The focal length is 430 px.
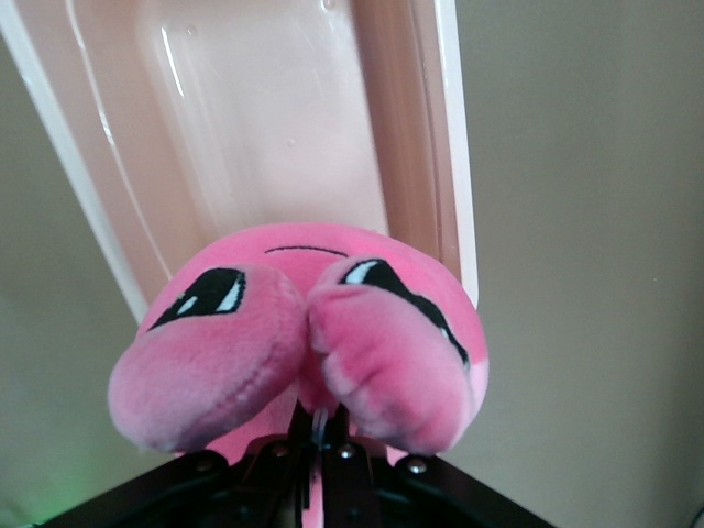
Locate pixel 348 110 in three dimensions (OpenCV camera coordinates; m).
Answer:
(-0.006, -0.136, 0.373)

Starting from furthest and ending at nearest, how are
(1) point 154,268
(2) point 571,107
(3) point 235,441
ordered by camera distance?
(2) point 571,107 > (1) point 154,268 > (3) point 235,441

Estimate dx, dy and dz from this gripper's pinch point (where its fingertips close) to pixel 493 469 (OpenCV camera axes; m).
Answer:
(0.203, 0.222, 0.421)

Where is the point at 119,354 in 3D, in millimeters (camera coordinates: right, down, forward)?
(-257, 97, 460)

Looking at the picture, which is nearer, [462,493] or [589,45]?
[462,493]

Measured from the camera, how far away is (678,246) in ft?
1.525

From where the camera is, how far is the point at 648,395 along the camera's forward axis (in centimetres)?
55.3

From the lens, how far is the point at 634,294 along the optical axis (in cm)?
48.6

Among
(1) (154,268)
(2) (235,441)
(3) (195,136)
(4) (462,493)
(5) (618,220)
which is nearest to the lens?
(4) (462,493)

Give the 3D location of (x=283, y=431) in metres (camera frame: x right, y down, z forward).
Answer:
(-0.025, 0.059, 0.150)

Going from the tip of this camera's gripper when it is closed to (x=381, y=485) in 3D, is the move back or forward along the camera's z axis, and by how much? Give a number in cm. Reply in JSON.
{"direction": "back", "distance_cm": 5.5}

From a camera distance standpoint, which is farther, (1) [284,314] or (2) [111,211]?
(2) [111,211]

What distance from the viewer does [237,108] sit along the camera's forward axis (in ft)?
1.198

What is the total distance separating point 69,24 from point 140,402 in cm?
28.5

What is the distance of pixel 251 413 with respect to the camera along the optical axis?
0.376ft

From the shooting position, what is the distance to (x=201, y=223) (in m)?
0.390

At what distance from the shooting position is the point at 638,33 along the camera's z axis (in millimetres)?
372

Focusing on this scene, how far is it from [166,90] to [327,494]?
0.356m

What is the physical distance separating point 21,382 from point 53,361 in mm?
48

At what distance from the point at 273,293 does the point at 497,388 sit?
46.8cm

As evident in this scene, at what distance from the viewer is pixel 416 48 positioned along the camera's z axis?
0.857ft

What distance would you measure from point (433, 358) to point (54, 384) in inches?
20.21

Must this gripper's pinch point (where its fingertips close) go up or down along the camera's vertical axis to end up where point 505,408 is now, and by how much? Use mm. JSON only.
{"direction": "down", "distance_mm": 123}

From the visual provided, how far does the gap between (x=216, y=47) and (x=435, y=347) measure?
0.334m

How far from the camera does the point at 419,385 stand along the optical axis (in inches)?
4.32

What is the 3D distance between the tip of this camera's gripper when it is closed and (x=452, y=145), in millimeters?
178

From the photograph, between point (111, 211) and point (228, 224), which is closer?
point (111, 211)
